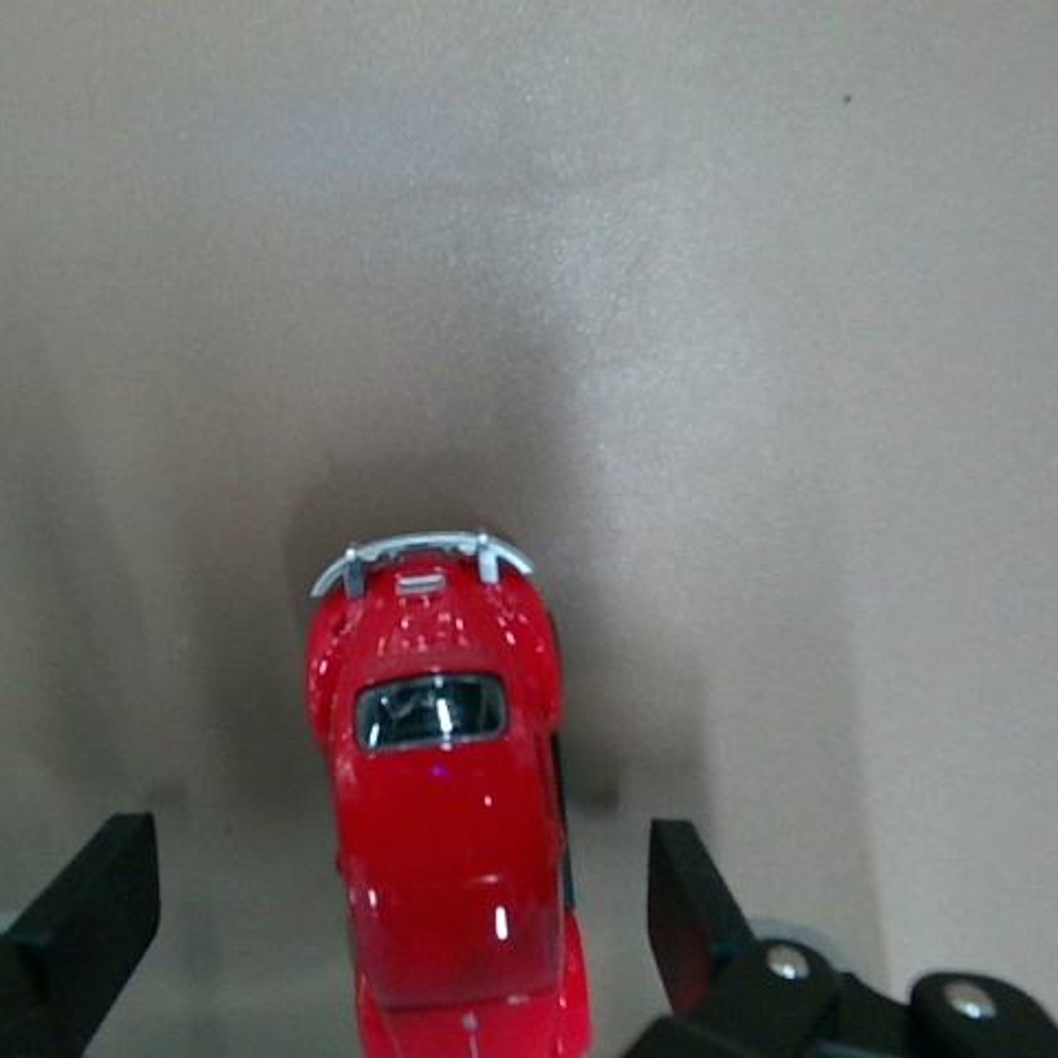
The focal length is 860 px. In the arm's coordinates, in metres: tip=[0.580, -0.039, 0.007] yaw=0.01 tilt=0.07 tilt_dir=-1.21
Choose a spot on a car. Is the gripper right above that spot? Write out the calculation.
Car: at (430, 640)
Where the gripper would land: (412, 842)
Gap right in the image ≈ 0.004 m
Gap up in the image ≈ 0.047 m
Image right, in the arm's axes = (cos(yaw), sin(yaw)) = (cos(0.01), sin(0.01)) = (1.000, 0.010)
Image up, in the arm's axes = (-sin(yaw), cos(yaw)) = (-0.010, 1.000)
Move = gap right × image right + gap up × image up = 0.004 × (1.000, 0.010) + 0.047 × (-0.010, 1.000) = (0.004, 0.047) m
New position = tip + move = (0.580, -0.039) + (0.004, 0.047) = (0.584, 0.008) m
Length of the move = √(0.004² + 0.047²) = 0.047 m
Lined up (within 0.02 m)? 0.047 ≥ 0.02, so no
